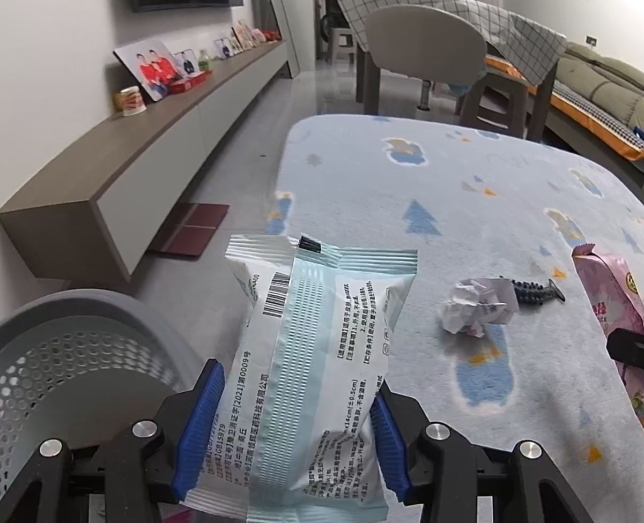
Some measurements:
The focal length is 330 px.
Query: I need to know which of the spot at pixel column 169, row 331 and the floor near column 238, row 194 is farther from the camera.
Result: the floor near column 238, row 194
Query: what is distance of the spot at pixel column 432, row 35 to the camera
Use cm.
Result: about 71.7 cm
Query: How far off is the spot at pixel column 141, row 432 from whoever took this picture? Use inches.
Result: about 2.6 in
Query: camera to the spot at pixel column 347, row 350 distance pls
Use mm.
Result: about 96 mm
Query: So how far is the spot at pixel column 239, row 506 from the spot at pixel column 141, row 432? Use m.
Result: about 0.047 m
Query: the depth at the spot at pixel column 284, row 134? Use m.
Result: about 1.597 m
